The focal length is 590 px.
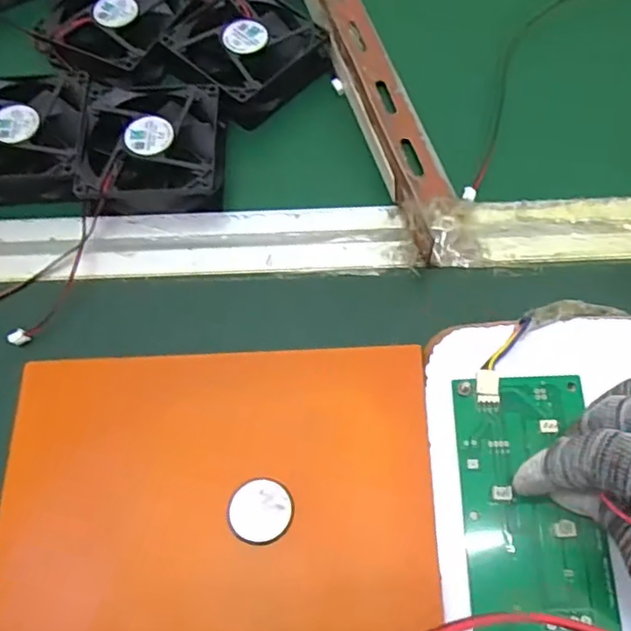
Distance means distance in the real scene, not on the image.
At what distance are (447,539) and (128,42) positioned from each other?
0.364m

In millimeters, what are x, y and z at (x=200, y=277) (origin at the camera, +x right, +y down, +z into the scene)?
(-63, -20, 344)

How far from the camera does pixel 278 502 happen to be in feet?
0.891

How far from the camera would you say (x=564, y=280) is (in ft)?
1.117

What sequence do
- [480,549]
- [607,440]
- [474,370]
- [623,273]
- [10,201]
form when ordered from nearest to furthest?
[607,440] → [480,549] → [474,370] → [623,273] → [10,201]

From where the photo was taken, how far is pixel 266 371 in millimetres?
301

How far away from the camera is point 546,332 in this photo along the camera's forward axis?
299 millimetres

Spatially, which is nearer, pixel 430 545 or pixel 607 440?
pixel 607 440

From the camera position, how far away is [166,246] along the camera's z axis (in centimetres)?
36.6

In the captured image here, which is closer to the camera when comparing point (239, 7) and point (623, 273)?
point (623, 273)

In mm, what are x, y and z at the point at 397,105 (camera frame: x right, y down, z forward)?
(55, -136, 396)

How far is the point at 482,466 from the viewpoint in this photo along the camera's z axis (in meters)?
0.276

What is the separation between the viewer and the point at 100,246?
1.202 feet

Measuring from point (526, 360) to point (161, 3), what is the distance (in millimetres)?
343

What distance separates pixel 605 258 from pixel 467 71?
27.9cm

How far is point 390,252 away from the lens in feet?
1.153

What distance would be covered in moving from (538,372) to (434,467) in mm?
72

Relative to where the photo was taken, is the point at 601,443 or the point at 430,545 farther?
the point at 430,545

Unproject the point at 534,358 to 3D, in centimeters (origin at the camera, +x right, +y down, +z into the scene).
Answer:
(11.2, 2.2, 29.4)

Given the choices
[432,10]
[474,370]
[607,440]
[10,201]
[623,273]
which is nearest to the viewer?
[607,440]

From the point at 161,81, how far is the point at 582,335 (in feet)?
1.063

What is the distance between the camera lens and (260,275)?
0.352m

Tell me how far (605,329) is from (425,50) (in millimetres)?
345
